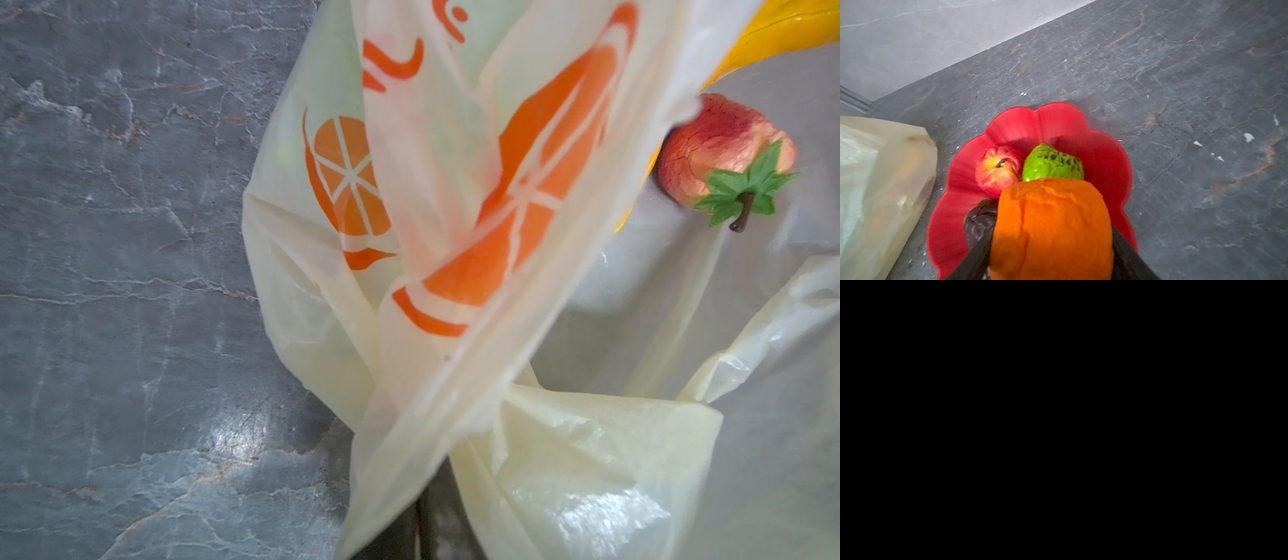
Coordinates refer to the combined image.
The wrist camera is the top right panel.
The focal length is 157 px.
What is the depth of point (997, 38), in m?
0.460
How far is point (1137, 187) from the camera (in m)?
0.191
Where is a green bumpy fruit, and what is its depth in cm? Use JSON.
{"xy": [1052, 162], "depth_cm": 16.4}
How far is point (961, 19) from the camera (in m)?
0.419
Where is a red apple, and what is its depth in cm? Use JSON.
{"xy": [997, 170], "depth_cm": 18.4}
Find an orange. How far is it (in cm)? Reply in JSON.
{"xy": [1052, 227], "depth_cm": 6.7}
